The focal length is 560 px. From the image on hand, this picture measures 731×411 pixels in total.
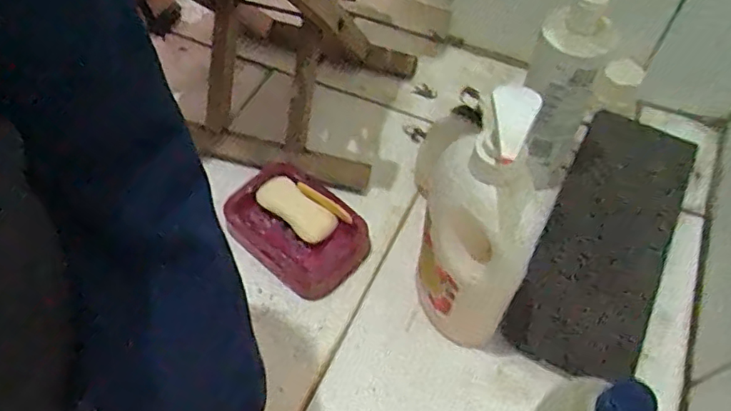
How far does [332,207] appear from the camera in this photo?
0.575 meters

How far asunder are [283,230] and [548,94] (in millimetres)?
293

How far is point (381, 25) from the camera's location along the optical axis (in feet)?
2.631

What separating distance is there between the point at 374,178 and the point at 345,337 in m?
0.189

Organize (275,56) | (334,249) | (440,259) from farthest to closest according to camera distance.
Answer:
1. (275,56)
2. (334,249)
3. (440,259)

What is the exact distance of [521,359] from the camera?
1.701ft

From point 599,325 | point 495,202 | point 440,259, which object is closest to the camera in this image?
point 495,202

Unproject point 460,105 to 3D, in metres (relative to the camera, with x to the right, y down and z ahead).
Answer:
(0.117, -0.123, 0.691)

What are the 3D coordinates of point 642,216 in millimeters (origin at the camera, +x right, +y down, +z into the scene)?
(313, 13, 634)

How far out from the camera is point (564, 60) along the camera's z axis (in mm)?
485

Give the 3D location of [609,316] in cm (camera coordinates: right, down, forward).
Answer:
(22.6, 10.3, 51.9)

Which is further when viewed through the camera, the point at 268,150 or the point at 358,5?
the point at 358,5

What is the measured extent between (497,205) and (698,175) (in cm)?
40.4

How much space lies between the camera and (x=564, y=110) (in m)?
0.531

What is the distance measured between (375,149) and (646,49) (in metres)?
0.319

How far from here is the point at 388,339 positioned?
541 millimetres

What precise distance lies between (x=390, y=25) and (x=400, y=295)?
42.0cm

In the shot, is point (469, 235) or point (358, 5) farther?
point (358, 5)

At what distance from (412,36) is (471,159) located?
0.443 meters

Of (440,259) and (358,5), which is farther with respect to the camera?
(358,5)

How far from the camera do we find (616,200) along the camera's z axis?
0.632 metres

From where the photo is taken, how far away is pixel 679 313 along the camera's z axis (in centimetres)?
54.1

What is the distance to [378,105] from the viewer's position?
2.323 feet
